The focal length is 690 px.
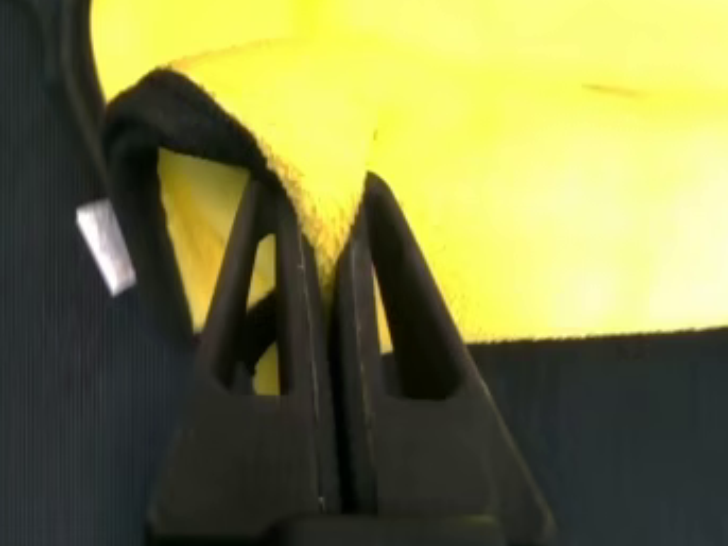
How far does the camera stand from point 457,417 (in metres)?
0.091

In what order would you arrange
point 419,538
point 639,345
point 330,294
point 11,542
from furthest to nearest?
point 639,345
point 11,542
point 330,294
point 419,538

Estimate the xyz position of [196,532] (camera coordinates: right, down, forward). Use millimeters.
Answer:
(-19, 29, 75)

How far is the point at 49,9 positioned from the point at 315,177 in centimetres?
12.5

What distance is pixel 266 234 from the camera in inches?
4.52

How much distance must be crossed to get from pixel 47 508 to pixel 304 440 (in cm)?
13.6

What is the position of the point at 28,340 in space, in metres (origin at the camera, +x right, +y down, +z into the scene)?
(-0.095, 0.020, 0.182)

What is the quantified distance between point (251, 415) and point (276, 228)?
1.46 inches

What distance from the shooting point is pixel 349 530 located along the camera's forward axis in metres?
0.073

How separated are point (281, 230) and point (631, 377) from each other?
18.8 centimetres

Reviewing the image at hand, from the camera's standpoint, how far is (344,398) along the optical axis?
93mm

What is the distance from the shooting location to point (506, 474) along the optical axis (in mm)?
87

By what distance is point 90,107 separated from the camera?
7.49 inches

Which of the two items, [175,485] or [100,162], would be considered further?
[100,162]

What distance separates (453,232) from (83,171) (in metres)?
0.106

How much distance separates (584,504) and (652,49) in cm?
16.1

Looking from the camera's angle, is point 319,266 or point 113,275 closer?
point 319,266

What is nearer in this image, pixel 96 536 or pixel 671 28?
pixel 96 536

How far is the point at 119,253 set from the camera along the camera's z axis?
0.193 metres

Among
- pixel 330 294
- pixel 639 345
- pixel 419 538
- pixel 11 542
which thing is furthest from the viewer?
pixel 639 345

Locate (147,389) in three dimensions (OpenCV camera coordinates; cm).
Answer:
(-6.4, 3.5, 19.5)

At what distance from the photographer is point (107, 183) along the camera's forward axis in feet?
0.613

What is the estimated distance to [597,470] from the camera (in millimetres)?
256
